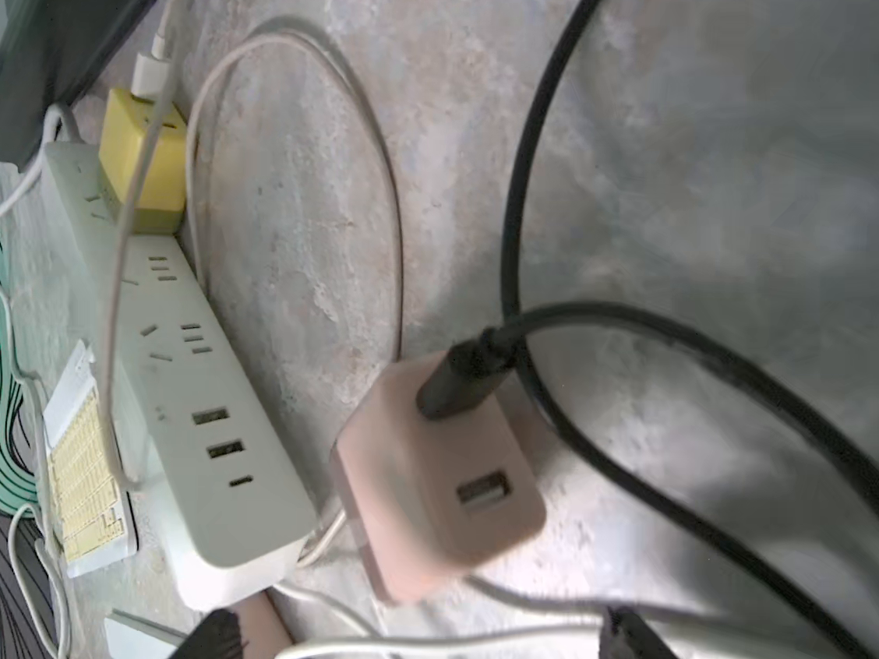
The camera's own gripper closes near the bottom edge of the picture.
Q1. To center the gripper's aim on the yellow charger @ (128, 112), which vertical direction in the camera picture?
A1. up

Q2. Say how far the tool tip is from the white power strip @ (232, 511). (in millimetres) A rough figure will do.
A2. about 89 mm

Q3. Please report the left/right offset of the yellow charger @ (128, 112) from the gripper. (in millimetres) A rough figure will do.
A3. left: 118 mm

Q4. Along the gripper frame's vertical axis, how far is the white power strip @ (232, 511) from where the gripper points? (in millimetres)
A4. down: 31 mm

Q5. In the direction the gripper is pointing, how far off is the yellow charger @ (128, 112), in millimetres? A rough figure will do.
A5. about 168 mm

